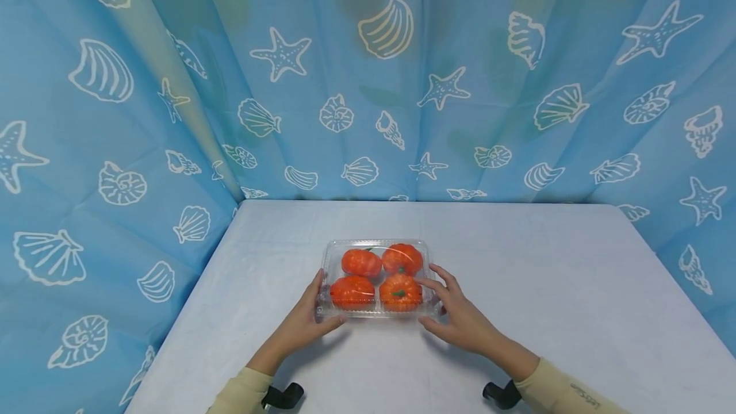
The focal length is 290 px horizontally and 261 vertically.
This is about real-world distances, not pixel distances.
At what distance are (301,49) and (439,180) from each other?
1.450 ft

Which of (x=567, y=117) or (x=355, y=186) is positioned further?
(x=355, y=186)

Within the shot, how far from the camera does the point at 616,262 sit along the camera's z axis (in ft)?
1.93

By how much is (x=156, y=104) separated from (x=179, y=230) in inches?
11.15

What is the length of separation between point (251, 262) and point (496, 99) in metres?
0.65

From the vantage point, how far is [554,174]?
2.241 feet

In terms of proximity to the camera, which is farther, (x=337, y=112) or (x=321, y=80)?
(x=337, y=112)

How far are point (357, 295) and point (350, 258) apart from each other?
0.271 ft

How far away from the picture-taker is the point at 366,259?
1.837 feet

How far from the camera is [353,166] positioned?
709mm

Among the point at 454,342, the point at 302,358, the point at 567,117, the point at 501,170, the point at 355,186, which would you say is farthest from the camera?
the point at 355,186

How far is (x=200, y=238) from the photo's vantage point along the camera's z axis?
0.67m

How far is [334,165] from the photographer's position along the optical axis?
2.319ft

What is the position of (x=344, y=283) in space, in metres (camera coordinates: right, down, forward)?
(-0.034, 0.160, 0.547)

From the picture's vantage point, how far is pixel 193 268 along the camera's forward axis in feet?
2.13

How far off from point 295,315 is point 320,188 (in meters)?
0.39

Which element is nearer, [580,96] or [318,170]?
[580,96]

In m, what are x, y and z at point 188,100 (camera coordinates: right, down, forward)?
(-0.383, -0.263, 0.631)

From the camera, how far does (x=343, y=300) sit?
517 millimetres

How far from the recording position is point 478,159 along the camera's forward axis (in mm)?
644

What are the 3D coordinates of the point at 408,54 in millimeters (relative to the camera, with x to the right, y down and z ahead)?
(80, -290, 487)

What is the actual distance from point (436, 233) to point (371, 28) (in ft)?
1.64

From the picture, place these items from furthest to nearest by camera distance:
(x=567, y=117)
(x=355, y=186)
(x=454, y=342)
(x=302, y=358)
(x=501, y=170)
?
1. (x=355, y=186)
2. (x=501, y=170)
3. (x=567, y=117)
4. (x=302, y=358)
5. (x=454, y=342)
